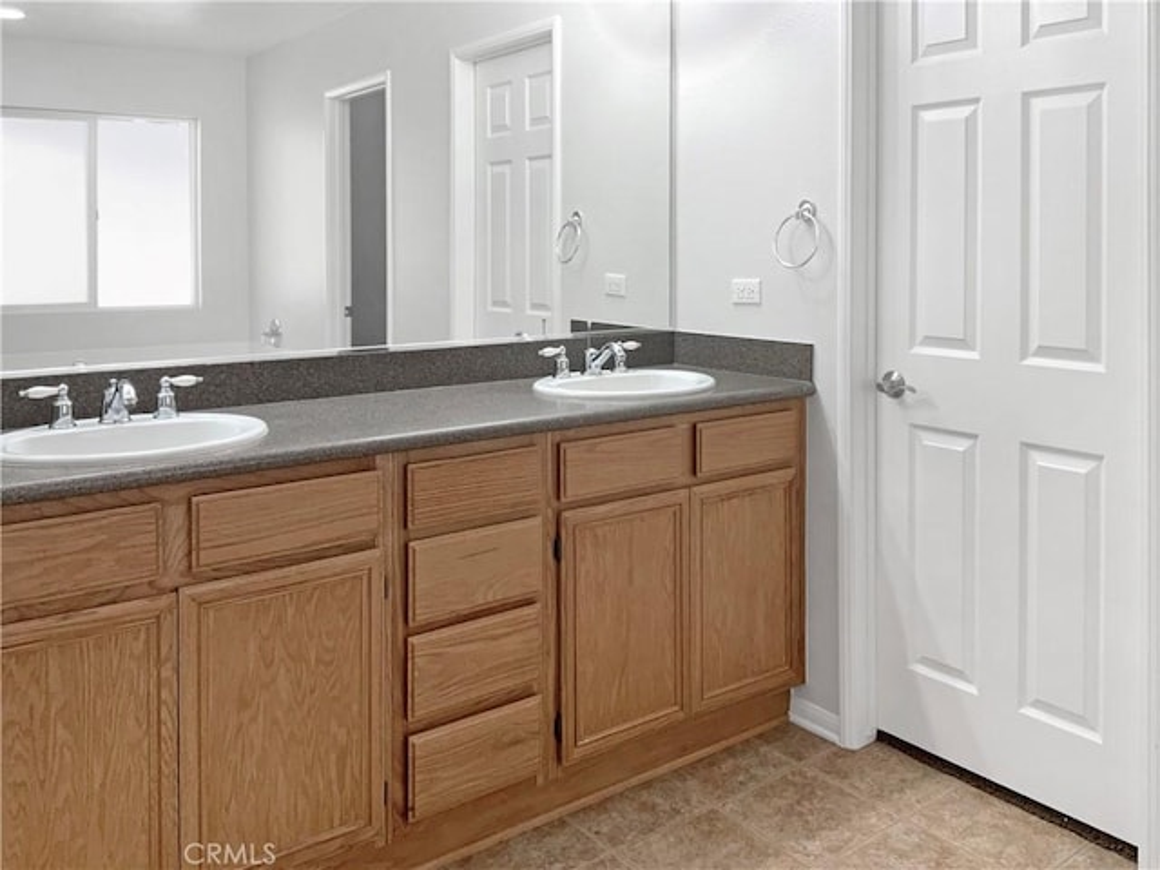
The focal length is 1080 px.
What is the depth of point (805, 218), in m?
2.72
